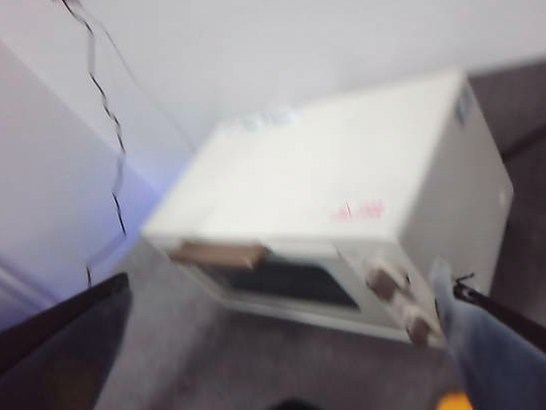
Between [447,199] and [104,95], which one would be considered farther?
[104,95]

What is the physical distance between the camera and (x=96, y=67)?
1.237 m

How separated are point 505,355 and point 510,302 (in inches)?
16.10

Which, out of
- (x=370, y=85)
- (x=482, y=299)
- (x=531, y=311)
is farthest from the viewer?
(x=370, y=85)

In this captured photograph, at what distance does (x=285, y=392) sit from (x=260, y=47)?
66.2 cm

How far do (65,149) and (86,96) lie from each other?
8.06 inches

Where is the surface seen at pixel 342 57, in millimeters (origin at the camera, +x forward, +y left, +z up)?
(846, -131, 278)

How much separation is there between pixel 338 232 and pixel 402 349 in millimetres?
204

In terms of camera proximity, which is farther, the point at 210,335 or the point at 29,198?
the point at 29,198

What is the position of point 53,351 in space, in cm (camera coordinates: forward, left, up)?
(9.3, 4.4, -2.9)

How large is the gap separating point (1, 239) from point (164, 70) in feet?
2.366

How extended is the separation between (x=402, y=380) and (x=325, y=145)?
0.254 m

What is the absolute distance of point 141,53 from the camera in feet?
3.637

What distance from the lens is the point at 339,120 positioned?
47.9 centimetres

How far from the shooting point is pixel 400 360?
48.1cm

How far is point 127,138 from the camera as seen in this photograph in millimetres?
1448

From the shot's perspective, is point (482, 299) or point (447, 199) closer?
point (482, 299)

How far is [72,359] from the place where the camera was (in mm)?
100

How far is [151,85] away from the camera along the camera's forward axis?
118.9 centimetres

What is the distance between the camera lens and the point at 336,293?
0.453 meters

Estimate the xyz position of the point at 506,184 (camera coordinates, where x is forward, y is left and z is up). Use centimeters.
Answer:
(48.6, -25.4, 2.2)

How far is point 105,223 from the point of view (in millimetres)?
1571

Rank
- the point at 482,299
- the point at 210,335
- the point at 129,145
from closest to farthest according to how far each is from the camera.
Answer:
1. the point at 482,299
2. the point at 210,335
3. the point at 129,145
